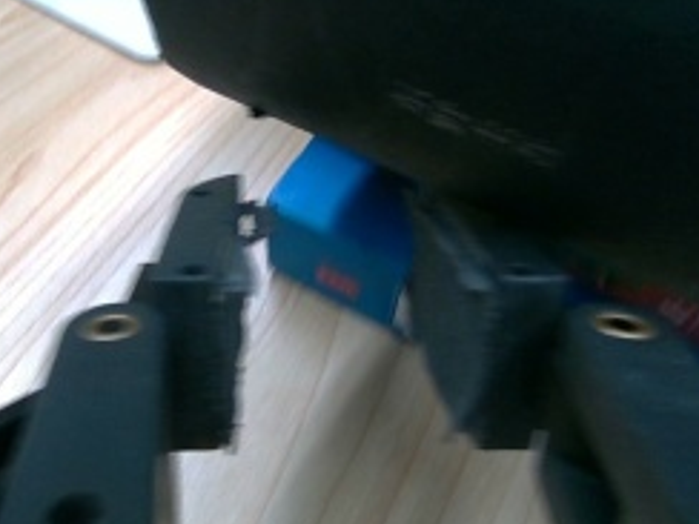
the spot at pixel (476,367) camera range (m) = 0.080
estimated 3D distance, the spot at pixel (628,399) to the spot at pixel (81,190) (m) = 0.154
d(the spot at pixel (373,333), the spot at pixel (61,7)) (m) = 0.172
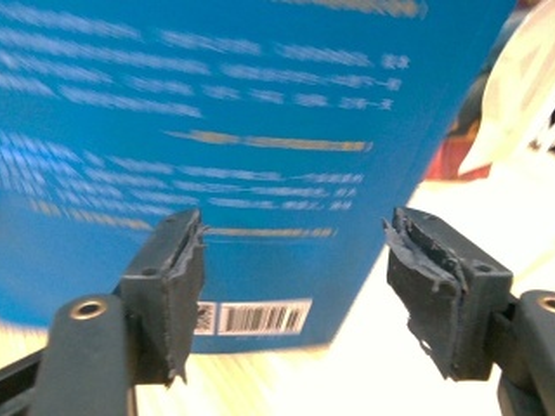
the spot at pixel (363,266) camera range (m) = 0.156
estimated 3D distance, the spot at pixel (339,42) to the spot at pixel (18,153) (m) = 0.102
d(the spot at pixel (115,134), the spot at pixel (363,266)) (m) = 0.105
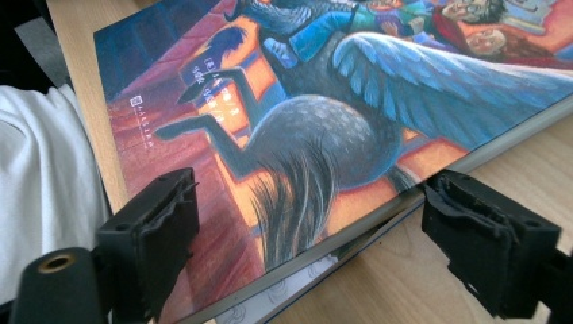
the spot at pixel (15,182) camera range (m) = 0.188
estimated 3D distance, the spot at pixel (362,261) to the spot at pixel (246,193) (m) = 0.067
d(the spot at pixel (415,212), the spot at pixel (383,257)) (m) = 0.027
